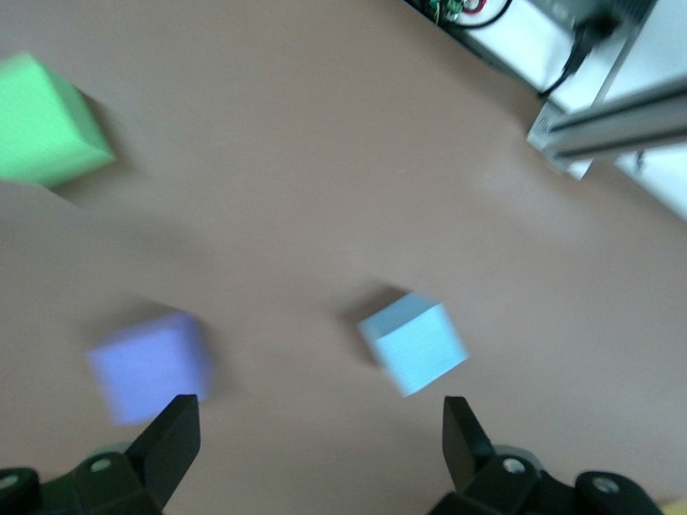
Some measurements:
0.3 metres forward along the gripper axis — would that still leave it short of the blue block located at <411, 337>? no
to reach the blue block located at <411, 337> do the jaws go right? yes
